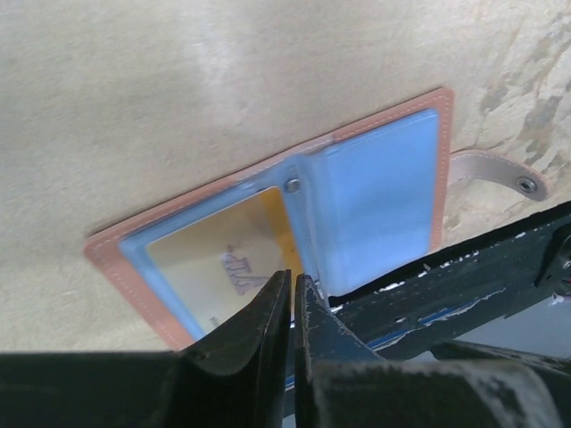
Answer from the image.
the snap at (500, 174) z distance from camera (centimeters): 19.9
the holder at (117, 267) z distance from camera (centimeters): 15.0
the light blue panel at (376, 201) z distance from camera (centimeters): 17.8
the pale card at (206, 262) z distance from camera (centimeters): 15.9
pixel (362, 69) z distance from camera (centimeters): 14.1
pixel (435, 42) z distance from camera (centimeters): 14.6
